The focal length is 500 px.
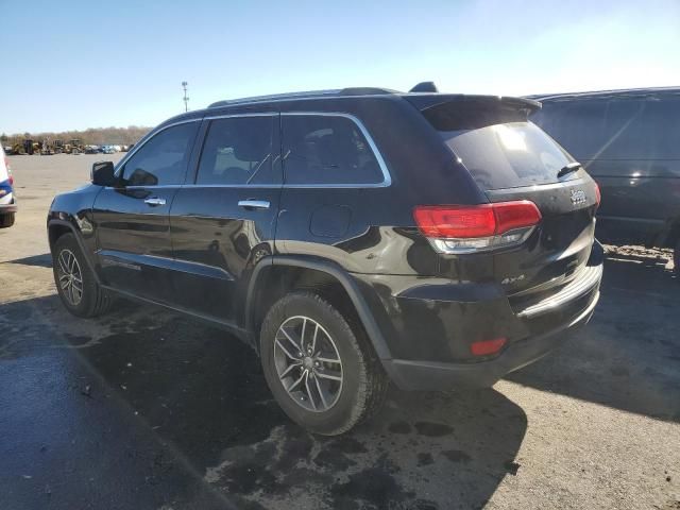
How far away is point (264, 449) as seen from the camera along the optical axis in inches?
106

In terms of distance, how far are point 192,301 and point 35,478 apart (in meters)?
1.37

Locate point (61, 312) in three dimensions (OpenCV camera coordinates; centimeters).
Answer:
(-277, 57, 497)

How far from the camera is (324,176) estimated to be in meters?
2.75

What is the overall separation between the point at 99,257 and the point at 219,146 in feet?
5.58

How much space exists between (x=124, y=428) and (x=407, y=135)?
7.51ft

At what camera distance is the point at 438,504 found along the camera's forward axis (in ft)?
7.41

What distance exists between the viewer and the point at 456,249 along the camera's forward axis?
2.26 meters

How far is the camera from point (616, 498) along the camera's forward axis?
2279 millimetres

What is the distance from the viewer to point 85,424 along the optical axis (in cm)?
296

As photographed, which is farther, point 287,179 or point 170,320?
point 170,320

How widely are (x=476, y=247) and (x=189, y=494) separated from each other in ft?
5.76

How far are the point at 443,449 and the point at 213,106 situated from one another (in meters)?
2.72

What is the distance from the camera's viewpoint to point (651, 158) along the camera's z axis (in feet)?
16.8

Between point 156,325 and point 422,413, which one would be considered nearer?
point 422,413

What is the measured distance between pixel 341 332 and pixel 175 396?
1.38 metres

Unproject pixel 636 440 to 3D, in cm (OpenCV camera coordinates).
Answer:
(162, 101, 273)

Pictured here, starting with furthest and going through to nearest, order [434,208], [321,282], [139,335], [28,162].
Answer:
[28,162] → [139,335] → [321,282] → [434,208]

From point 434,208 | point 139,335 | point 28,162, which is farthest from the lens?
point 28,162

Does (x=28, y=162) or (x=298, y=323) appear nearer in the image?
(x=298, y=323)

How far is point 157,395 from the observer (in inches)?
130

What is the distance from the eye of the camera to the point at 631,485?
237 cm

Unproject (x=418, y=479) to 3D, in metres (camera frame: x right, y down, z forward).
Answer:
(0.38, 1.09, 2.43)
